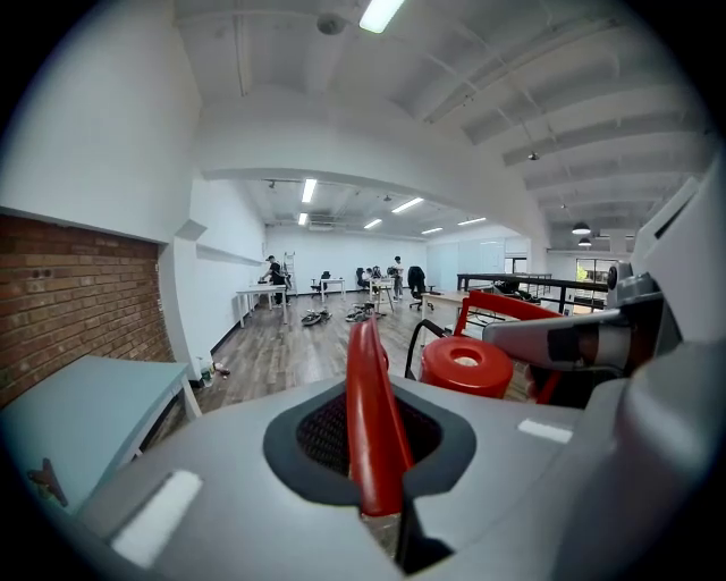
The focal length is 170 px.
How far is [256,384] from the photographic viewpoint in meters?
1.408

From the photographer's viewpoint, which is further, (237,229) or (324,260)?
(324,260)

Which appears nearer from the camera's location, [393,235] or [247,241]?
[247,241]

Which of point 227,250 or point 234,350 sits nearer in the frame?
point 234,350

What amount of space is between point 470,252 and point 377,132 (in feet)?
20.202

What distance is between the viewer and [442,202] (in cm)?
232.8

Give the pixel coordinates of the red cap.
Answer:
(465, 367)

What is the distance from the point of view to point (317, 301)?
5.751 m

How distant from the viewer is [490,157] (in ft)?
7.732

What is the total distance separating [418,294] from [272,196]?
187.96 inches

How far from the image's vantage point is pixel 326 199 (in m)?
4.838

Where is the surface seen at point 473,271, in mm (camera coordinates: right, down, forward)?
(4445, -742, 6082)

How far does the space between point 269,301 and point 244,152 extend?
402.6 cm

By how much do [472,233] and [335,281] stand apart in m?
5.728

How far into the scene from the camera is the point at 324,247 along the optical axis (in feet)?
20.925

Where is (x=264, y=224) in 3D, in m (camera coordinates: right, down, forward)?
(-3.668, -2.506, 5.701)

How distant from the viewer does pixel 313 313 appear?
11.774 ft

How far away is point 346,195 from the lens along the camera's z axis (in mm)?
4695
